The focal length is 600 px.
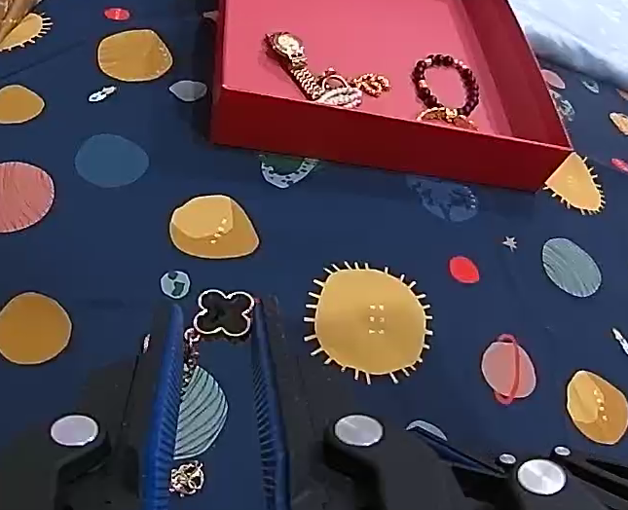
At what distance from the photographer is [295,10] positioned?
1.440ft

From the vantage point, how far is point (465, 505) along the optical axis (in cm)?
7.6

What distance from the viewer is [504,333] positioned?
12.76 inches

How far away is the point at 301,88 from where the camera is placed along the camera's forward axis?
1.294 ft

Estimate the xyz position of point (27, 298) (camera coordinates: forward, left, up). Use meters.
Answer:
(0.246, 0.126, -0.022)

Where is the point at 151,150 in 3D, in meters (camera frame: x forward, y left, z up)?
(0.328, 0.092, 0.059)

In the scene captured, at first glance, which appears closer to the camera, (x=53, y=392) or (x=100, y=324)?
(x=53, y=392)

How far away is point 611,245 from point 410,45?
224 millimetres

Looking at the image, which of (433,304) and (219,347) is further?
(433,304)

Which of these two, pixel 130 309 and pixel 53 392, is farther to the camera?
pixel 130 309

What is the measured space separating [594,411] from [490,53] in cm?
30.9

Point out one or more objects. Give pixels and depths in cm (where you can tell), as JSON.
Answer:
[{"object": "dark bead bracelet", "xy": [444, 84]}, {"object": "red tray", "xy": [371, 152], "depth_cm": 35.9}, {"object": "black clover charm", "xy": [222, 312]}, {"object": "gold watch", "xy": [298, 64], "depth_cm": 39.6}]

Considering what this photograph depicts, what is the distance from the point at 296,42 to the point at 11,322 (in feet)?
0.891

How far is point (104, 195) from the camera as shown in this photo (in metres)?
0.298

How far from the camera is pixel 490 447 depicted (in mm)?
276

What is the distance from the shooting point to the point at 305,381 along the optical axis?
9.7 centimetres

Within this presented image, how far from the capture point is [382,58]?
1.442 ft
